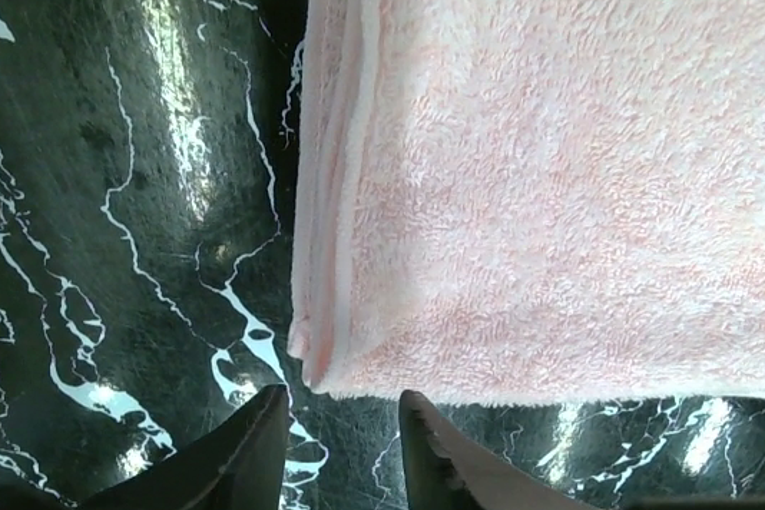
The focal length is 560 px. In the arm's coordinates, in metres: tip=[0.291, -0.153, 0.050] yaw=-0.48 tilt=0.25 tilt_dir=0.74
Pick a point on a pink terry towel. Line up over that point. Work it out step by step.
Pink terry towel: at (553, 182)
Going straight down, the gripper lands at: (337, 347)
Error right in the picture ≈ 0.058 m
Error up in the picture ≈ 0.049 m
Picture right, in the arm's axes = (cos(yaw), sin(yaw)) = (cos(-0.48), sin(-0.48)) = (0.887, -0.462)
Picture up, in the arm's axes = (-sin(yaw), cos(yaw)) = (0.462, 0.887)
Move = error right · picture right + error up · picture up = 0.058 · (0.887, -0.462) + 0.049 · (0.462, 0.887) = (0.074, 0.017) m
Target = tip + move = (0.291, -0.153) + (0.074, 0.017) = (0.365, -0.136) m
Length of the move = √(0.074² + 0.017²) = 0.076 m
Lined up already (within 0.02 m)? 0.076 ≥ 0.02, so no
